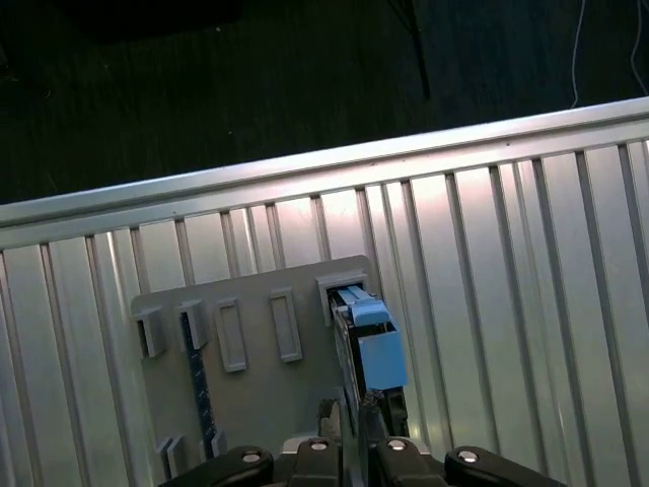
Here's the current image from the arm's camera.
Do you see a thin board anywhere? True or false? -> true
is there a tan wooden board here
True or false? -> false
Going by depth from the camera, is point (511,276) the nearer one relative to point (35,16)? True or false? -> true
